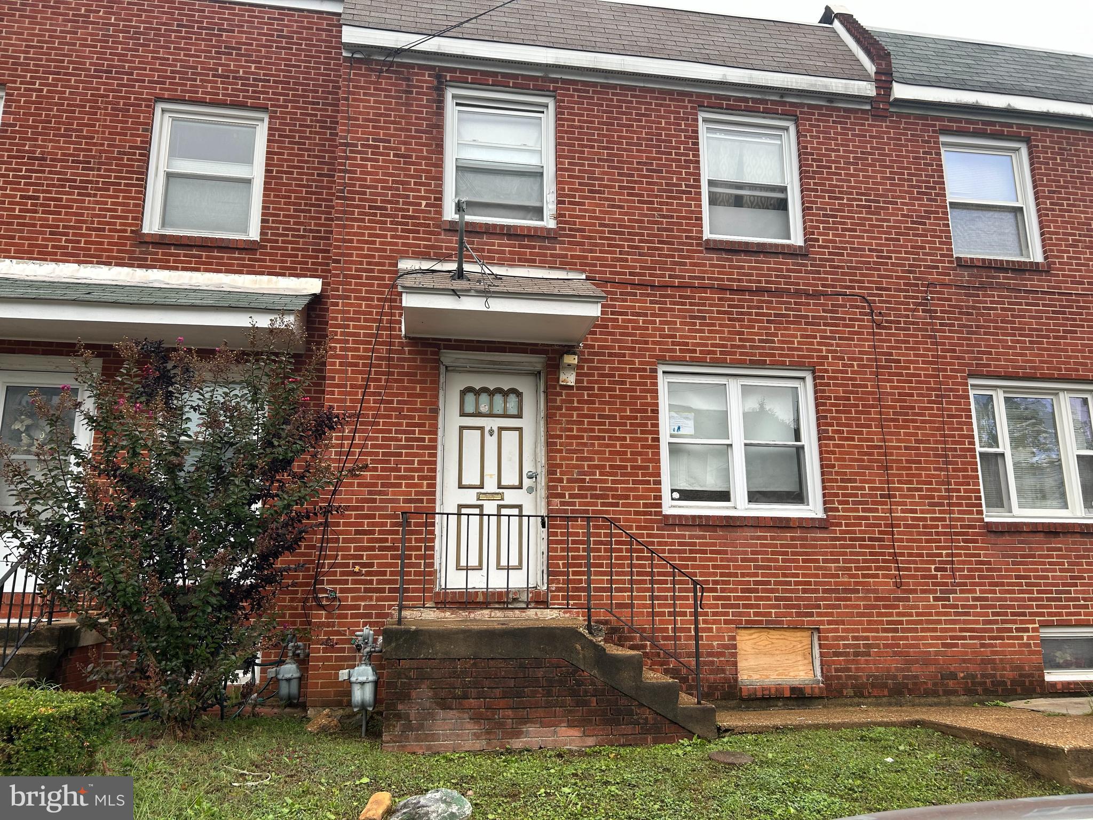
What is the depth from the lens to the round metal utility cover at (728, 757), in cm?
550.4
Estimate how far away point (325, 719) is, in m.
6.180
